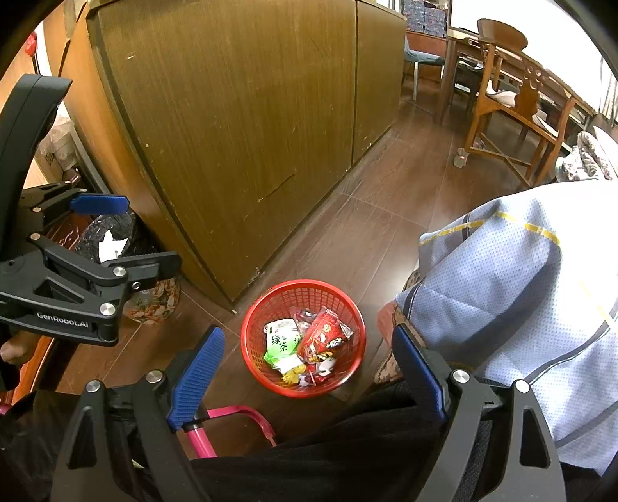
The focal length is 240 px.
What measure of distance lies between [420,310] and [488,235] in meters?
0.082

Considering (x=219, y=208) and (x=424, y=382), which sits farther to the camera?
(x=219, y=208)

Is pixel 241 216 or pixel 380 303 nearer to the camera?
pixel 241 216

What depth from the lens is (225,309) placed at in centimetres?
61.5

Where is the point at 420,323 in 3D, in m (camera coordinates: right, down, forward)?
(0.094, 0.060, 0.181)

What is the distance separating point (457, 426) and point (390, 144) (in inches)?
49.33

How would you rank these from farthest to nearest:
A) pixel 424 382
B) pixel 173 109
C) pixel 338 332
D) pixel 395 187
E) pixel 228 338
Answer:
pixel 395 187 → pixel 228 338 → pixel 338 332 → pixel 173 109 → pixel 424 382

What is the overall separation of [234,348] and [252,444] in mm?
253

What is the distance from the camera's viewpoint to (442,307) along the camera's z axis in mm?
162

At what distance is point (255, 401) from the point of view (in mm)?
482

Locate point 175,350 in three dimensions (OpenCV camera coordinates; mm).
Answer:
(-369, 268, 547)

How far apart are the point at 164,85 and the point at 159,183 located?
0.419 ft

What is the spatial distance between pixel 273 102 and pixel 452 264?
1.258ft

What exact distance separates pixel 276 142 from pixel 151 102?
273 mm

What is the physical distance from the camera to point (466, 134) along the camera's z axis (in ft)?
4.070

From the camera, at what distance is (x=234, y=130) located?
329mm

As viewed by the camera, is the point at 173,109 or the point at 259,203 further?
the point at 259,203

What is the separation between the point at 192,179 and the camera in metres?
0.306

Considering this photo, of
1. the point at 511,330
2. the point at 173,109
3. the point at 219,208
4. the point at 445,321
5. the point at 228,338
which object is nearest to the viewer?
the point at 511,330

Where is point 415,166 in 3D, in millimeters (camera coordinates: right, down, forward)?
(483, -388, 975)

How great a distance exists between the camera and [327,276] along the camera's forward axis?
674mm

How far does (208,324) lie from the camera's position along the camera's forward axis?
59.5 centimetres

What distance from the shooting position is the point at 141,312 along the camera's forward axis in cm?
51.0
